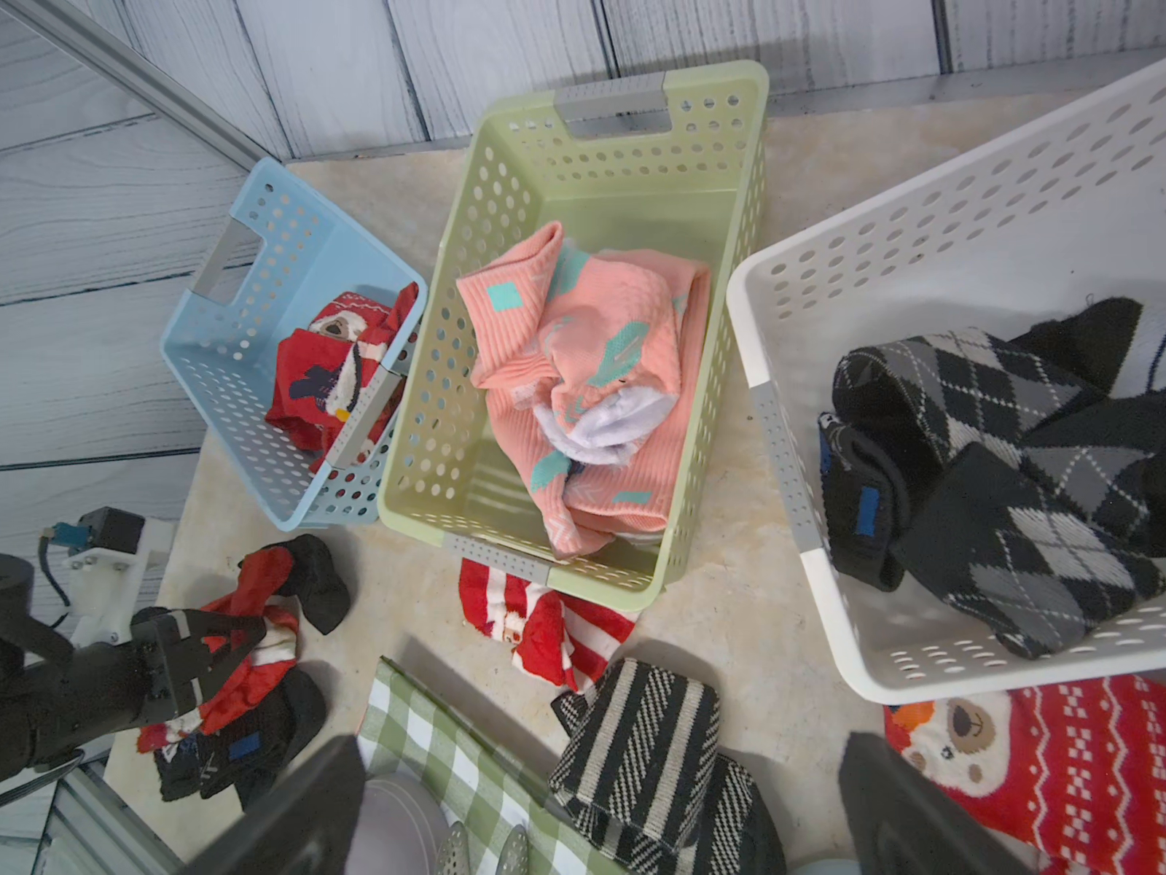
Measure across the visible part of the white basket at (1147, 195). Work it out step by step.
Actual size: about 21.6 cm
Opposite edges: (1018, 129), (1098, 675)
Apparent size = sqrt((1098 - 1018)^2 + (675 - 129)^2) = 552 px
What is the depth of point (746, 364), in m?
0.249
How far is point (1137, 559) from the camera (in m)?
0.210
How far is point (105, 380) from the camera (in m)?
0.526
